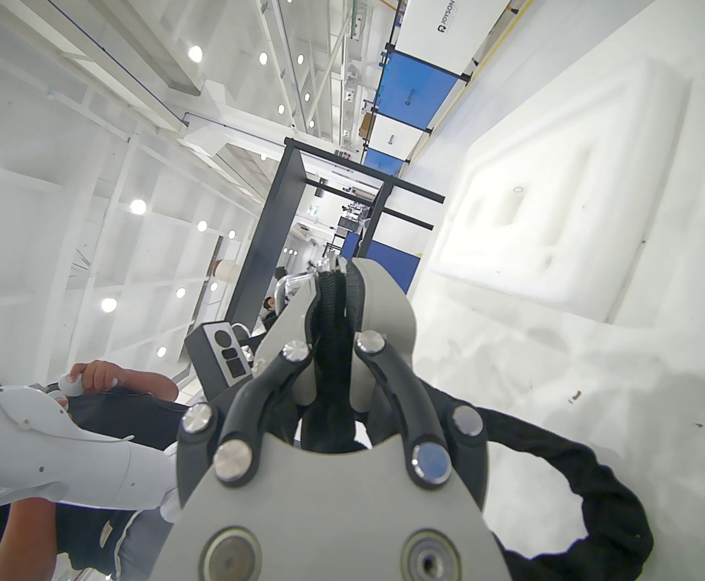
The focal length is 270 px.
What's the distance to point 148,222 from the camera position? Roughly 368 cm.
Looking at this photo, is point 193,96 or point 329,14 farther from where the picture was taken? Point 329,14.
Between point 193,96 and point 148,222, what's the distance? Roughly 181 cm.
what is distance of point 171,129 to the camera Roughly 326 cm.
